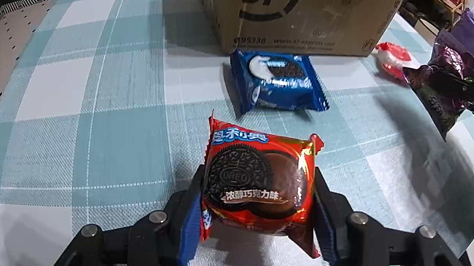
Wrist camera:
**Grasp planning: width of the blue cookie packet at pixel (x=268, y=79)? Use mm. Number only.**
49

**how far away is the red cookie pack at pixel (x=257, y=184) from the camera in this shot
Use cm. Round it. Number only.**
10

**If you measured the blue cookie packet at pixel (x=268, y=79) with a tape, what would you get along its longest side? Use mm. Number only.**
72

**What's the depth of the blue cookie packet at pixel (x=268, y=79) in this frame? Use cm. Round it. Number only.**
18

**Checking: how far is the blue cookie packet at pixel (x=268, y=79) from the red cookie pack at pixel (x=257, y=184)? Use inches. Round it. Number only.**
4

